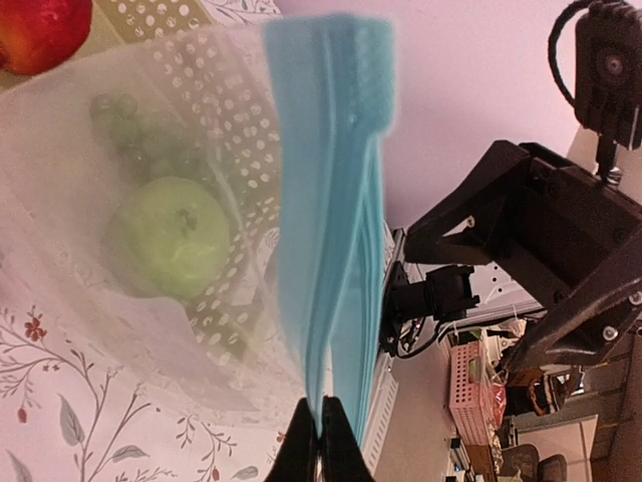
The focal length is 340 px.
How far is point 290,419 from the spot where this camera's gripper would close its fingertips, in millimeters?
215

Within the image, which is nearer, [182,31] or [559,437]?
[182,31]

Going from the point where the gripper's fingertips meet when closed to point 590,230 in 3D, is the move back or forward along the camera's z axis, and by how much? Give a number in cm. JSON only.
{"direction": "forward", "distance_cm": 2.5}

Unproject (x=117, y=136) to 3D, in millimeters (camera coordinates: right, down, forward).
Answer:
(-151, -76, 221)

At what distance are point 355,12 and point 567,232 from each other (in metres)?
0.60

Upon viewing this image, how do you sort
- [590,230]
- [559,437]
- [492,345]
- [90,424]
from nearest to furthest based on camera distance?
1. [590,230]
2. [90,424]
3. [492,345]
4. [559,437]

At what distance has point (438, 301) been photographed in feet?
1.66

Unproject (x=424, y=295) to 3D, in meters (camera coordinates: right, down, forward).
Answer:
(0.173, 0.096, 0.532)

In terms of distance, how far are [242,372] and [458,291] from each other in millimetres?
369

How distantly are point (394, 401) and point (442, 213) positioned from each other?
0.46 meters

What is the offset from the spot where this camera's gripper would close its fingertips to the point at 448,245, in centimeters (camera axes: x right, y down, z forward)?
(5.8, -4.8, 5.1)

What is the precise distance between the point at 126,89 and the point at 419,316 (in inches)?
20.26

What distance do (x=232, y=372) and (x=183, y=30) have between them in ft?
0.89

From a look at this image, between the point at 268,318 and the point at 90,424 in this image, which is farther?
the point at 268,318

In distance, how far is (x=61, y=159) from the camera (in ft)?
0.59

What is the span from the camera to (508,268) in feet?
0.55

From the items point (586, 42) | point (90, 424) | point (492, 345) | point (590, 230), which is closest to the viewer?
point (586, 42)

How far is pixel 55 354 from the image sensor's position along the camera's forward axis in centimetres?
14.9

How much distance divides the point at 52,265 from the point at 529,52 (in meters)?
0.72

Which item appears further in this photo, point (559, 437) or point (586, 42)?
point (559, 437)

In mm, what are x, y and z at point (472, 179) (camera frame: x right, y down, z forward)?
(67, -25, 136)

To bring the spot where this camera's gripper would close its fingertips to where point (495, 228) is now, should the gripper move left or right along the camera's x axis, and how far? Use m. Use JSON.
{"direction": "right", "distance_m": 0.088}

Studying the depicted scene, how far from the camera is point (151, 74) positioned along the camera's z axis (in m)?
0.24

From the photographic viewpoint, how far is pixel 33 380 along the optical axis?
13.2 centimetres

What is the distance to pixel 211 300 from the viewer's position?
0.23 metres

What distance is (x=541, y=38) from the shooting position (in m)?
0.46

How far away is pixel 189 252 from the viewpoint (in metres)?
0.18
